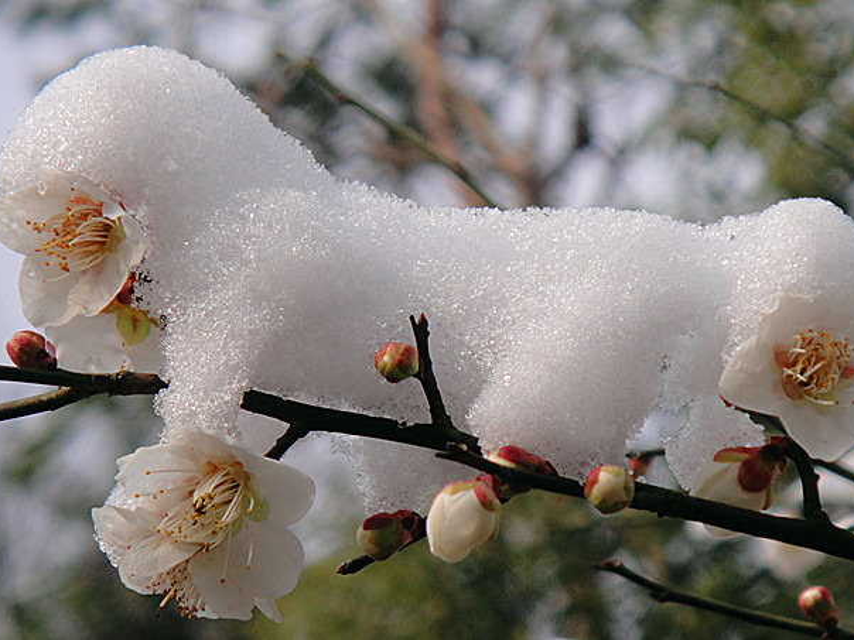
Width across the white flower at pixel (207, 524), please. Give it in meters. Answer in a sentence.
The white flower at pixel (207, 524) is approximately 0.024 meters in width.
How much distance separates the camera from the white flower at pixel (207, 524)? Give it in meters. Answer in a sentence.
The depth of the white flower at pixel (207, 524) is 0.165 meters.
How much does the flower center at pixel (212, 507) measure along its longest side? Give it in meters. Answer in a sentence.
Judging from the image, the flower center at pixel (212, 507) is about 0.012 meters long.
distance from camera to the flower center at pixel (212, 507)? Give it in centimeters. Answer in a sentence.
The camera is separated from the flower center at pixel (212, 507) by 16.5 centimeters.
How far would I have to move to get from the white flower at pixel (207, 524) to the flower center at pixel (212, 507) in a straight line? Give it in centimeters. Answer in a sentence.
The segment joining the white flower at pixel (207, 524) and the flower center at pixel (212, 507) has a length of 0.2 centimeters.
